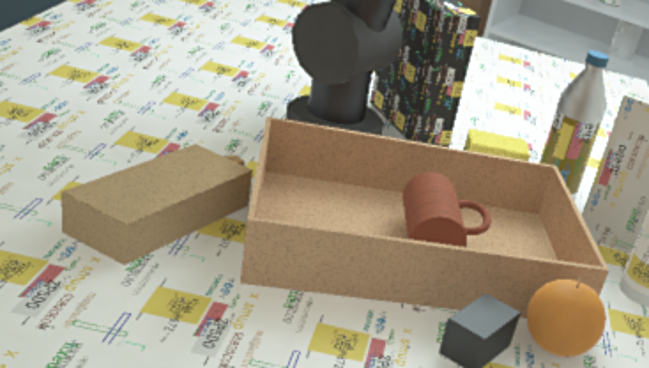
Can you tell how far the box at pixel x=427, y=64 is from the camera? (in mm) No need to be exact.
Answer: 1199
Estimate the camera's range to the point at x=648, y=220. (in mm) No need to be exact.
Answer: 917
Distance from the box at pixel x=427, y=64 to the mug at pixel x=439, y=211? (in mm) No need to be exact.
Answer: 345
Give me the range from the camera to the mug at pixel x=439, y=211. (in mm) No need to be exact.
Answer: 919
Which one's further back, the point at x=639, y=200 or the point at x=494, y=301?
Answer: point at x=639, y=200
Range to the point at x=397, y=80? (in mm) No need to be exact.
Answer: 1284
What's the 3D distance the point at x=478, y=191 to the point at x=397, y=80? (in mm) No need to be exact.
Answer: 271
